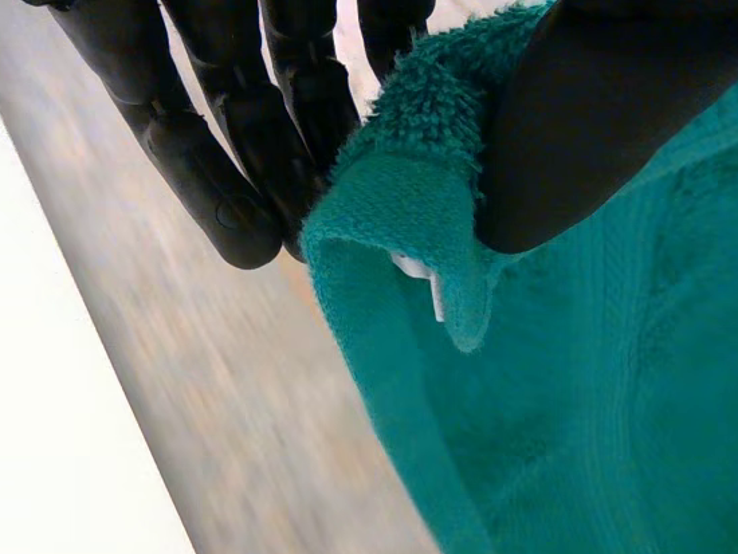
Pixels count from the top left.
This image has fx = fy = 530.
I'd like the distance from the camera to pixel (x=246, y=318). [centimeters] approx. 58.9 centimetres
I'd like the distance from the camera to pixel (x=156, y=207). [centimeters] approx. 63.0 centimetres
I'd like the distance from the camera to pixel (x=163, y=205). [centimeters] approx. 62.8 centimetres
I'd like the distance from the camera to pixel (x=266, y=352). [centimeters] approx. 58.4 centimetres
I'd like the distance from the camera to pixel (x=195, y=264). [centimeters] approx. 61.0 centimetres
